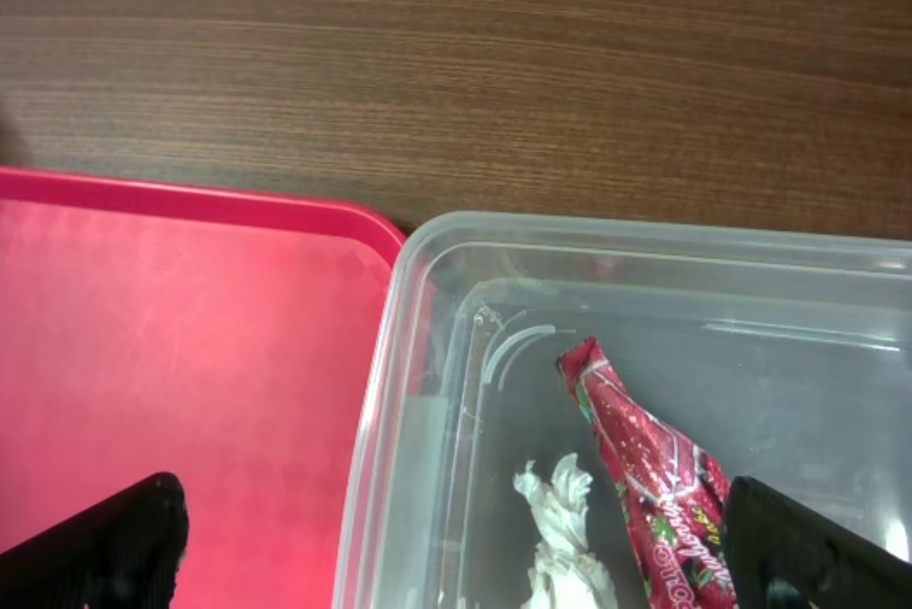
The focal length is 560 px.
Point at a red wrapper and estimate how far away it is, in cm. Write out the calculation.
Pixel: (671, 480)
Edges: (617, 490), (707, 456)
Apparent size = √((707 - 617)² + (490 - 456)²) = 96 px
Actual size ≈ 3.7 cm
Depth = focal length · actual size / apparent size = 560 · 3.7 / 96 = 21.6 cm
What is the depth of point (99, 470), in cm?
26.5
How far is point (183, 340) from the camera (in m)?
0.270
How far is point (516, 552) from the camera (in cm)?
23.3
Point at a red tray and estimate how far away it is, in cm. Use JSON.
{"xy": [142, 316], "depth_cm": 27.5}
